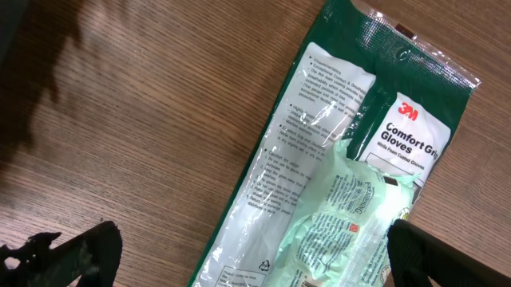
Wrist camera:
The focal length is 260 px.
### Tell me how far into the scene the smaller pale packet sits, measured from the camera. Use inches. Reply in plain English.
Around 5.9 inches.

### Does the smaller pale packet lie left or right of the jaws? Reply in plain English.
For the smaller pale packet, it's right.

